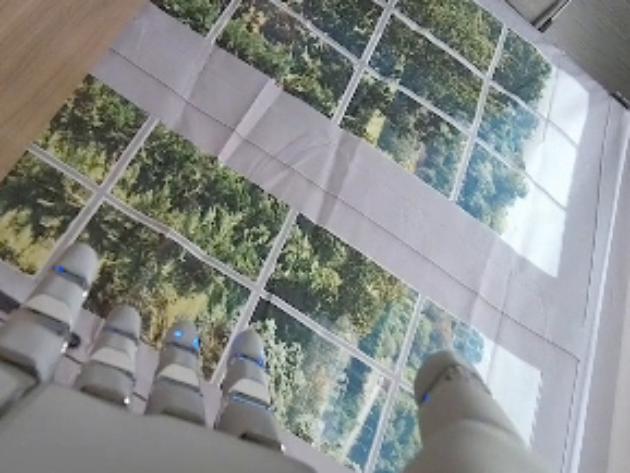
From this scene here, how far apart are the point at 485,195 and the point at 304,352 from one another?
1.273 ft

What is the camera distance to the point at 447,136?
785 millimetres

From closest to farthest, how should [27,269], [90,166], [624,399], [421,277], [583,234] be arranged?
[27,269], [90,166], [421,277], [624,399], [583,234]

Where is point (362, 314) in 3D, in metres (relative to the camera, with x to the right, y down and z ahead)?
(0.056, 0.091, 0.597)

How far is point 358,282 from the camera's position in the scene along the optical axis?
2.011 feet

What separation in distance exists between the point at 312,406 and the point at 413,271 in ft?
0.745

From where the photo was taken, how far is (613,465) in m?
0.681

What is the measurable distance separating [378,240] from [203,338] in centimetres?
26.9

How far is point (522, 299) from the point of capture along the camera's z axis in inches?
28.44

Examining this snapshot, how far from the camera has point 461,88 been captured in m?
0.840

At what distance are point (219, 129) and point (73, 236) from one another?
22.3 cm

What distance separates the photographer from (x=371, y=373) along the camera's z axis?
1.879ft

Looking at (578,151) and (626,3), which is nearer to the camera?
(578,151)

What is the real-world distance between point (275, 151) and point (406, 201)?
195 millimetres

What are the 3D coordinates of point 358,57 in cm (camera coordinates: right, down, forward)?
(5.9, -24.1, 77.3)

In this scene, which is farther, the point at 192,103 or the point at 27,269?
the point at 192,103

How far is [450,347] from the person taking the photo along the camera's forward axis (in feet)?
2.091

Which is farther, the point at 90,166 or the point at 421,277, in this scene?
the point at 421,277

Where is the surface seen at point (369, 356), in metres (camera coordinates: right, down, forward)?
(0.063, 0.134, 0.581)

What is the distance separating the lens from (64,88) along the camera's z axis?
513mm

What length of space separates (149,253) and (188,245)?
0.045 m

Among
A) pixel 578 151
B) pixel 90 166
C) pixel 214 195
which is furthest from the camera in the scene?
pixel 578 151

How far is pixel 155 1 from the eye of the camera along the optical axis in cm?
65.5
